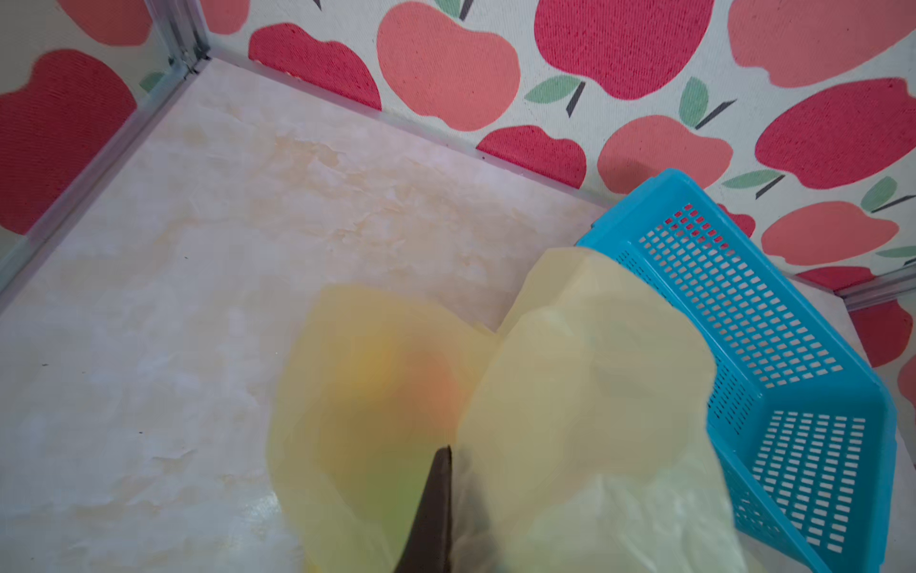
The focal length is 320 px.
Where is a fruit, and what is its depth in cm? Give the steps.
Position in the image: (284, 48)
Endpoints: (312, 83), (328, 41)
Size in pixels = √((328 − 312)² + (83 − 41)²) = 45 px
True size ≈ 6.1 cm
Distance from the camera = focal length × true size ÷ size in pixels = 320 × 6.1 ÷ 45 = 43.4 cm
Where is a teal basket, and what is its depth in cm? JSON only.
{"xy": [803, 414], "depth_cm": 39.9}
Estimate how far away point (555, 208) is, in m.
0.477
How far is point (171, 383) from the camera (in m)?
0.263
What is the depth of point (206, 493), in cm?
24.3
